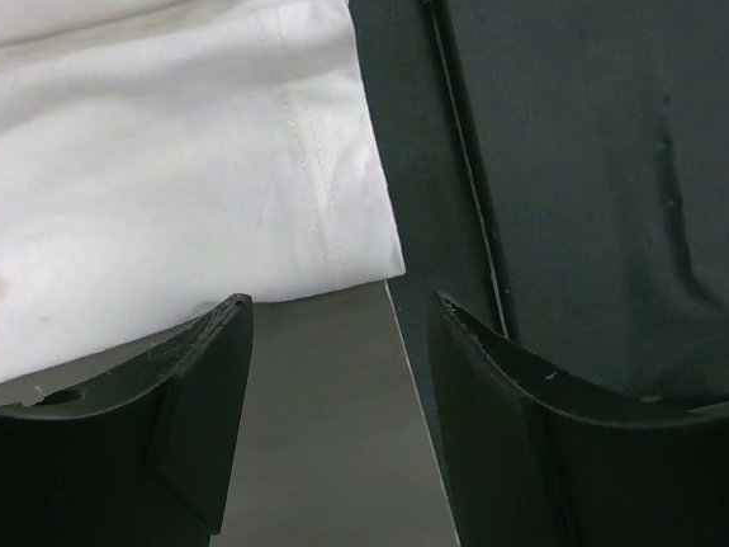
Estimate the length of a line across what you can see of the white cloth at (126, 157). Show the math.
True span ≈ 10.5 cm
Opposite edges: (97, 27), (164, 327)
Span in the image = sqrt((164 - 97)^2 + (327 - 27)^2) = 307 px
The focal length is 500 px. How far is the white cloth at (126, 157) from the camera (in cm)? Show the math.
Distance = focal length * true span / span in the image = 500 * 10.5 / 307 = 17.1 cm
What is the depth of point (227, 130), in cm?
16.6
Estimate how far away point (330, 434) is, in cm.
19.3
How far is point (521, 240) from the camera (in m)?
0.17
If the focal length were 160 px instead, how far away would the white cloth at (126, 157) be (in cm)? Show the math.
Distance = focal length * true span / span in the image = 160 * 10.5 / 307 = 5.5 cm
